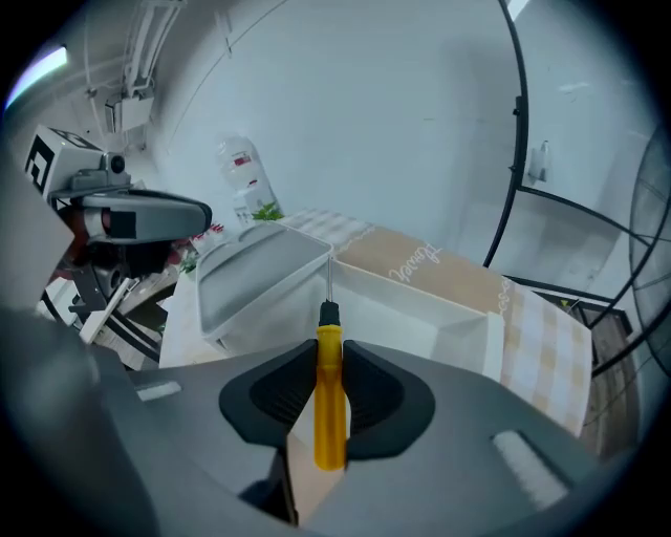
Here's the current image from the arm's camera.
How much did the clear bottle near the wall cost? I can't tell what the bottle cost just from looking at it.
Where along the depth axis is the yellow-handled screwdriver at 329,394, counting from the camera? [centimetres] Just the number. 8.8
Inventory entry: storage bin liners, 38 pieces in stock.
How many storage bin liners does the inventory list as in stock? The inventory lists 38 pieces in stock.
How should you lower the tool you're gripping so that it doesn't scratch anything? Lower it slowly and keep its thin metal shaft from scraping against nearby surfaces.
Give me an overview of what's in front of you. My gripper is holding a yellow-handled screwdriver above a white open container on a table with a checked and tan covering. A clear plastic bottle and some green leaves are behind it, and another robotic arm is on the left. There's a plain white wall in the background and a black curved frame on the right.
For the white rectangular container at 419,314 and point 333,327, whose distance to the camera is larger? white rectangular container at 419,314
Find out if point 339,203 is farther than 200 centimeters from the camera
Answer yes or no. no
